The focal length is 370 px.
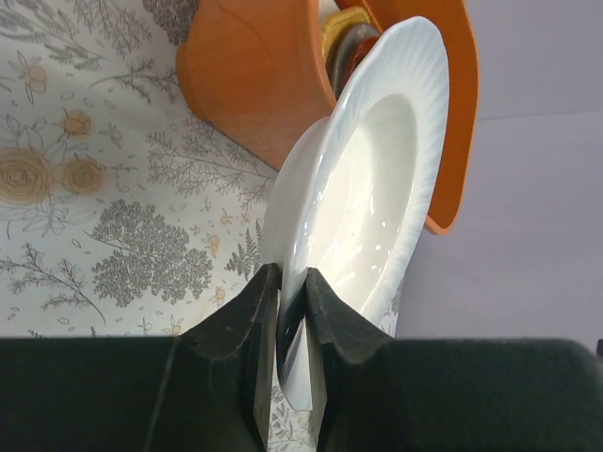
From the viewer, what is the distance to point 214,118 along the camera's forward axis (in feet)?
1.093

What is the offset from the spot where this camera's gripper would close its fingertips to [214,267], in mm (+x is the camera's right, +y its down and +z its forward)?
(-82, 22, 239)

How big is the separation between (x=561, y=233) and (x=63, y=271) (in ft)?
2.655

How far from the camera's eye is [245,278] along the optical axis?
1.397 feet

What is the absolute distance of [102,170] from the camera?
28.9cm

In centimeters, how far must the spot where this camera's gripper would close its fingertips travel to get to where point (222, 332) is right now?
7.0

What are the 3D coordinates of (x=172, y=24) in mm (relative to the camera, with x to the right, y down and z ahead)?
(-108, -182, 326)

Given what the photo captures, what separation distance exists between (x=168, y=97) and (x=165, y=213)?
10.4 centimetres

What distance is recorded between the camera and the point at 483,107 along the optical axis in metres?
0.781

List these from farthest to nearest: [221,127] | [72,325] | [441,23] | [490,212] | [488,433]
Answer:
[490,212]
[441,23]
[221,127]
[72,325]
[488,433]

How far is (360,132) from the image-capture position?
0.621ft

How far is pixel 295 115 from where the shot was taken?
0.266m

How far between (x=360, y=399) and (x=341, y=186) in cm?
16.1

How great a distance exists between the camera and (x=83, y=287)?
28.6 cm

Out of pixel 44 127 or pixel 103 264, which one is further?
pixel 103 264

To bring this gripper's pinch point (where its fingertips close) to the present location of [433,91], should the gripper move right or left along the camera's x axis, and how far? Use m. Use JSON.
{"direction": "right", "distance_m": 0.073}

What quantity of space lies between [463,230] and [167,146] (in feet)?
2.240

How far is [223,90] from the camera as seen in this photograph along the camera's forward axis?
295 millimetres

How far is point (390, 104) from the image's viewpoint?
0.179 m

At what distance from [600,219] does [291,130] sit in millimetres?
684

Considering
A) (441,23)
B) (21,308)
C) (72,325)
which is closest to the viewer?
(21,308)

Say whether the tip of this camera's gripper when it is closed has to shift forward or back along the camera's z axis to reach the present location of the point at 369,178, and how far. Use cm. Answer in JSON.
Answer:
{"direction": "forward", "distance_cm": 6.9}

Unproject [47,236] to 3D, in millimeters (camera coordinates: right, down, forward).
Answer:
(-177, 5, 263)

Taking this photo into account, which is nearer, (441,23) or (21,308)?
(21,308)

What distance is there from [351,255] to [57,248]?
0.701 ft

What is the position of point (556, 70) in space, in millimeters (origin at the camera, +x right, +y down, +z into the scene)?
(448, -272, 623)
